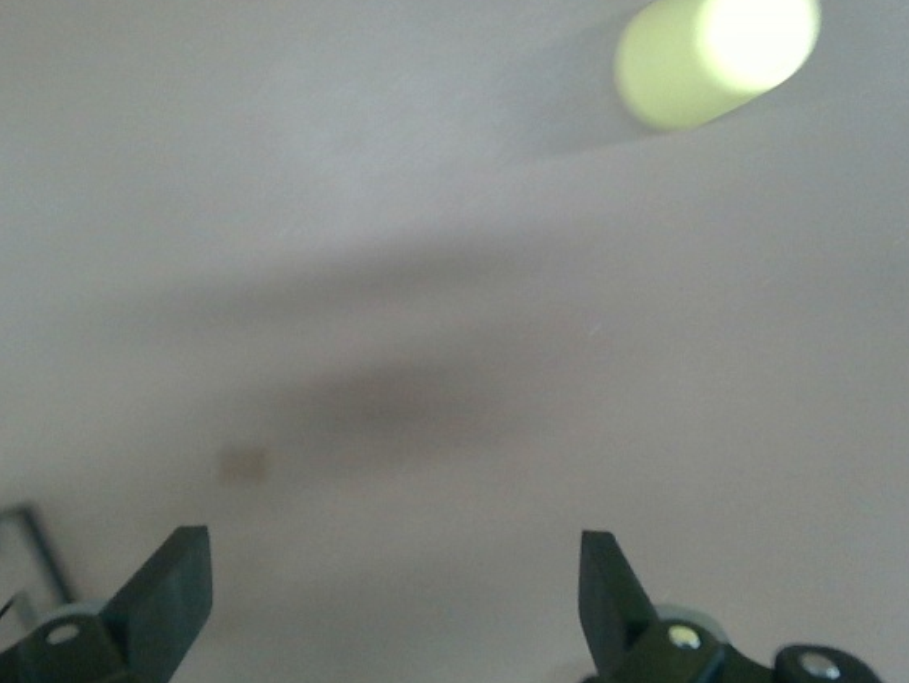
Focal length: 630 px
[request] From the wrist camera, does the yellow cup near 718,46 show up left or right of the gripper?
[reply] right
[request] Can you tell how far the yellow cup near 718,46 is from the camera?
[reply] ~289 millimetres
[request] As viewed from the wrist camera, by how much is the yellow cup near 718,46 above or below the gripper's line?
[reply] up by 169 millimetres
